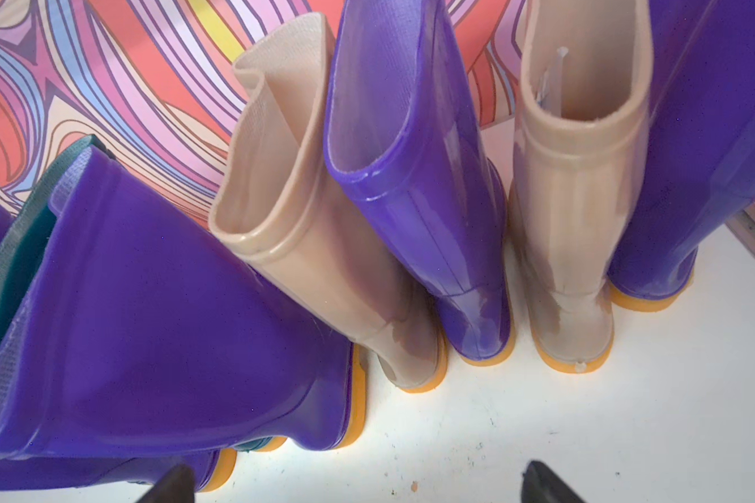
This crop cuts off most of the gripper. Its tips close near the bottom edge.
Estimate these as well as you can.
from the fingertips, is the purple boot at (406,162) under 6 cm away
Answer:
no
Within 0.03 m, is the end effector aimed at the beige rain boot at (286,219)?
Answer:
no
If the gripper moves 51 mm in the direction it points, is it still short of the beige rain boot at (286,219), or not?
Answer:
yes
